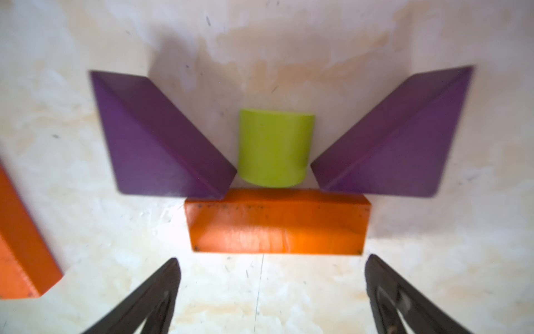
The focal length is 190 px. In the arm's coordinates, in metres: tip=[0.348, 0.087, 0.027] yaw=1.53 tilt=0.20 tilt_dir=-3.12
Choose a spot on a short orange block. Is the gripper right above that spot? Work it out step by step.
Short orange block: pixel (277, 222)
Spot straight below the gripper: (268, 244)
Error right in the picture: about 0.004 m
Error up in the picture: about 0.024 m
Picture right, in the arm's axes = (cos(yaw), sin(yaw)) = (cos(1.53), sin(1.53)) = (0.041, 0.999)
Picture up, in the arm's axes = (-sin(yaw), cos(yaw)) = (-0.999, 0.041)
Move = error right * picture right + error up * picture up = 0.004 * (0.041, 0.999) + 0.024 * (-0.999, 0.041) = (-0.024, 0.005) m
Target = tip + move = (0.348, 0.087) + (-0.024, 0.005) = (0.324, 0.092) m
Length of the move = sqrt((-0.024)^2 + 0.005^2) = 0.025 m
Lined up (within 0.02 m)? 0.025 >= 0.02, so no
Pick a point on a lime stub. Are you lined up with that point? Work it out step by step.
Lime stub: pixel (274, 147)
Spot straight below the gripper: (268, 244)
Error right in the picture: about 0.002 m
Error up in the picture: about 0.060 m
Picture right, in the arm's axes = (cos(yaw), sin(yaw)) = (cos(1.53), sin(1.53)) = (0.041, 0.999)
Picture up, in the arm's axes = (-sin(yaw), cos(yaw)) = (-0.999, 0.041)
Move = error right * picture right + error up * picture up = 0.002 * (0.041, 0.999) + 0.060 * (-0.999, 0.041) = (-0.060, 0.004) m
Target = tip + move = (0.348, 0.087) + (-0.060, 0.004) = (0.288, 0.091) m
Length of the move = sqrt((-0.060)^2 + 0.004^2) = 0.060 m
Lined up (within 0.02 m)? 0.060 >= 0.02, so no
